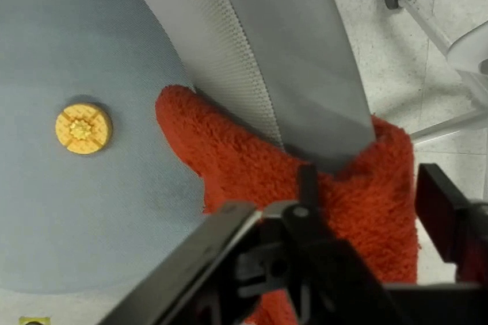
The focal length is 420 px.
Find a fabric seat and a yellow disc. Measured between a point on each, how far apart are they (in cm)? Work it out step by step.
Fabric seat: at (46, 199), depth ~ 62.7 cm
Yellow disc: at (83, 129), depth ~ 59.3 cm
Difference in the image plane ~ 12.7 cm
Depth difference = 62.7 - 59.3 = 3.4 cm
Distance = sqrt(difference in the image plane**2 + depth difference**2) = sqrt(12.7**2 + 3.4**2) = 13.1 cm
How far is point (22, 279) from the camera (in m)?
0.649
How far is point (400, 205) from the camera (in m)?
0.184
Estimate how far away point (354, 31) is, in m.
1.024
